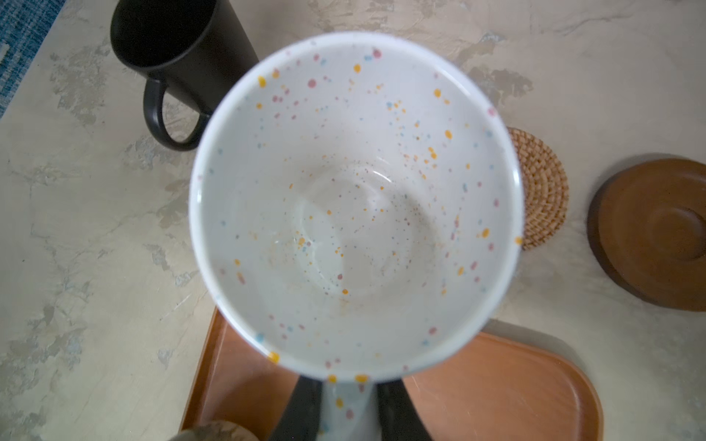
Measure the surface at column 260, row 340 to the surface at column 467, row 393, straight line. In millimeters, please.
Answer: Roughly 201mm
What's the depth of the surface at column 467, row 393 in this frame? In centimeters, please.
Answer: Roughly 19.5cm
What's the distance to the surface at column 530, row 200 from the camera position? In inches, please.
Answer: Roughly 8.3in
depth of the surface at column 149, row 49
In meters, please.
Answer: Roughly 0.198m
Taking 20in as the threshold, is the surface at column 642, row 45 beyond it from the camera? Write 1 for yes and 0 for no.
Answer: 0
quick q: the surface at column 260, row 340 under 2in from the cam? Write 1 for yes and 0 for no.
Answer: 0
